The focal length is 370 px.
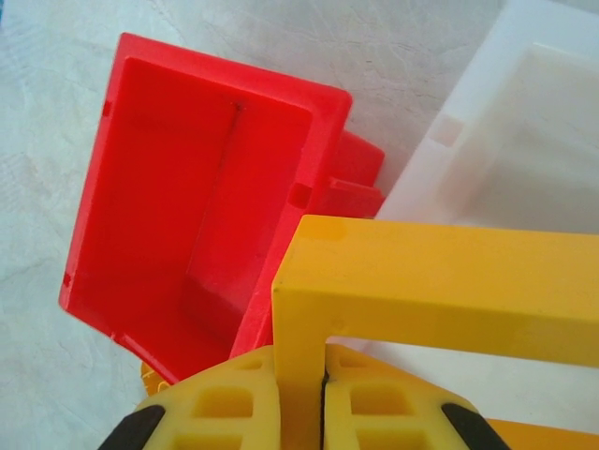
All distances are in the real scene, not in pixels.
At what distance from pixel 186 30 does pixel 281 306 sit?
246 millimetres

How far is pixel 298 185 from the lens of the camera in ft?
0.383

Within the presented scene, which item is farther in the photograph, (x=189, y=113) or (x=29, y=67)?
(x=29, y=67)

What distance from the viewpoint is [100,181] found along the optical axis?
17.3 cm

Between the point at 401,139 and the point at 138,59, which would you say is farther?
the point at 401,139

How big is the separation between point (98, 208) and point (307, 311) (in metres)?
0.152

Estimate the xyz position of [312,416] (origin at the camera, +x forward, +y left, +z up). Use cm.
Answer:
(7.3, -0.3, -3.8)

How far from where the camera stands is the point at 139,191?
19.2 centimetres

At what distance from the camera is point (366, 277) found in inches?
2.59

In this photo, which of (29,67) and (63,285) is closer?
(63,285)

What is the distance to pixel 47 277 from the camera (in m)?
0.348

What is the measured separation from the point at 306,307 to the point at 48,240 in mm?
369

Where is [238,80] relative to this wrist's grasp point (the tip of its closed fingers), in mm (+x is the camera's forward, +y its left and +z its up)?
(36, 21, 86)

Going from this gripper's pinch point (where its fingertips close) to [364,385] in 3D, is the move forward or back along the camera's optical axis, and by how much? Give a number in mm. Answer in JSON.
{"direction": "back", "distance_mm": 24}

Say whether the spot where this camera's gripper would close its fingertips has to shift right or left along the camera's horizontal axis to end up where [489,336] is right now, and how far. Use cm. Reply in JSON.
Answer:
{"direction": "right", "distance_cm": 3.0}

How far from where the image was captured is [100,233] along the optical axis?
0.184 meters

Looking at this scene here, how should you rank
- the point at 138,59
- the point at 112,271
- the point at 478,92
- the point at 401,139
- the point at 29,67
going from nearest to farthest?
the point at 478,92, the point at 138,59, the point at 401,139, the point at 112,271, the point at 29,67

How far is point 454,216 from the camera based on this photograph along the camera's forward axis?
0.539 ft

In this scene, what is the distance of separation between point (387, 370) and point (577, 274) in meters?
0.040

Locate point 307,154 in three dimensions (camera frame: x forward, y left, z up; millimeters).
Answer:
(115, -4, 23)

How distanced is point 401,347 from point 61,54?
37.1 centimetres

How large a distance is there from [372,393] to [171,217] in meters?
0.176

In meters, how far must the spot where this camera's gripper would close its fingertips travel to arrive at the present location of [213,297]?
0.154

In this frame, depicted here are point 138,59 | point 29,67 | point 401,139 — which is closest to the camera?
point 138,59

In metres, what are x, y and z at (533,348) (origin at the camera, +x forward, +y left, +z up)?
(0.059, -0.039, -0.020)

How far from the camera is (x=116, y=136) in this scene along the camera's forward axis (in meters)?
0.170

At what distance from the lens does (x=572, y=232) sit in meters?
0.142
